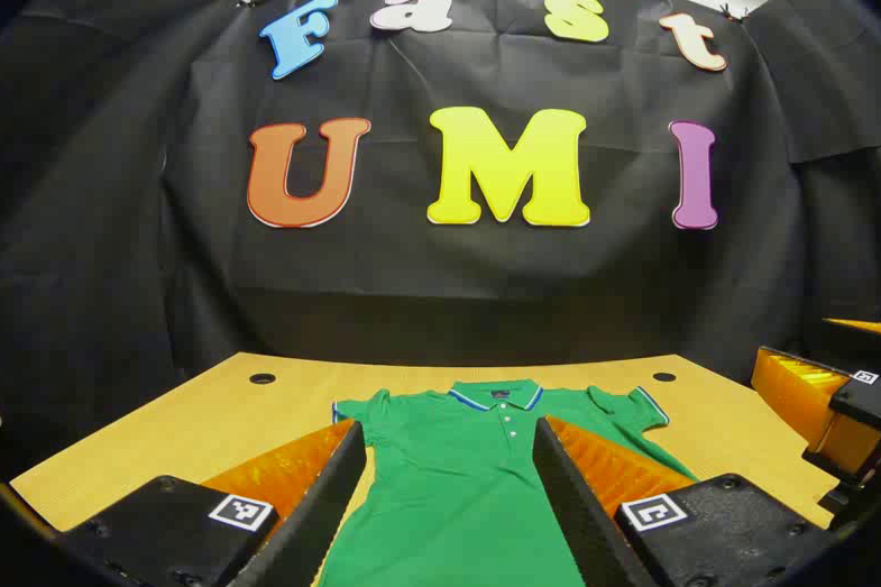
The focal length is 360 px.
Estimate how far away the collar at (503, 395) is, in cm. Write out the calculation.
Physical size ≈ 15.7 cm
Edge pixels: (449, 395), (540, 395)
Size in the image = 540 − 449 = 91 px
Distance from the camera = focal length × physical size ÷ size in the image = 360 × 15.7 ÷ 91 = 62.1 cm
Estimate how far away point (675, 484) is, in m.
0.08
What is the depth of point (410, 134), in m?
0.74
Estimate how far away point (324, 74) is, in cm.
74.5
